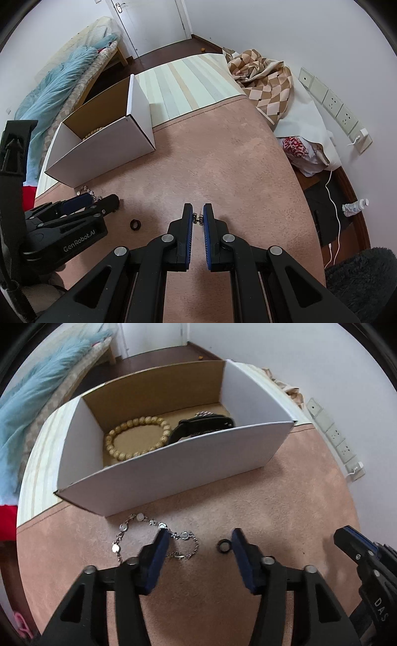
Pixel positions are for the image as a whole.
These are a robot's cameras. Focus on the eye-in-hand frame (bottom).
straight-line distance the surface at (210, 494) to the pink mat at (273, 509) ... 2.6 in
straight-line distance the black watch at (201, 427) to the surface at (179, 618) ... 7.5 in
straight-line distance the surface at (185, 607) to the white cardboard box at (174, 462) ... 4.7 in
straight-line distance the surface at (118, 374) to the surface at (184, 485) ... 68.8 in
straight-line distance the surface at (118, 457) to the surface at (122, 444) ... 0.9 in
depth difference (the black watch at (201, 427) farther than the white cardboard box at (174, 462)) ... 2.5 in
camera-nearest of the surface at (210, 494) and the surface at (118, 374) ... the surface at (210, 494)
